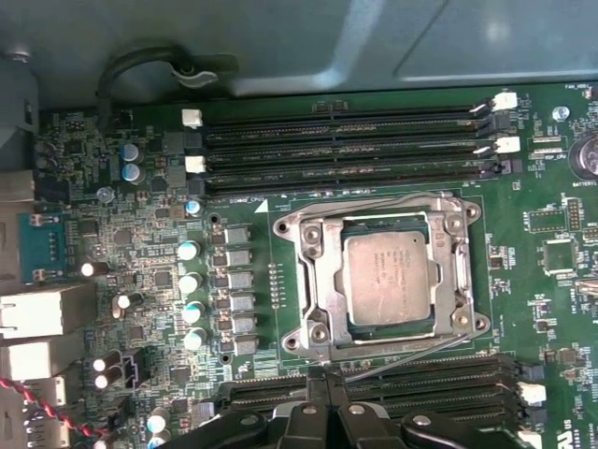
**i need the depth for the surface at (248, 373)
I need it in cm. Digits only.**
17.5

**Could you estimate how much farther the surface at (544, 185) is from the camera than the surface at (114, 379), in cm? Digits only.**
2.5

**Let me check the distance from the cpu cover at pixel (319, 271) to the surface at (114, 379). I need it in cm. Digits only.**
10.3

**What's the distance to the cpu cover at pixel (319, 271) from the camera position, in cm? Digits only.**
17.2

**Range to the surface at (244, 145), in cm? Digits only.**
17.5

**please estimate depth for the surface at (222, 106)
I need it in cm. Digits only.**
17.5

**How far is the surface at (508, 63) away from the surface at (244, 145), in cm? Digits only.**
12.7

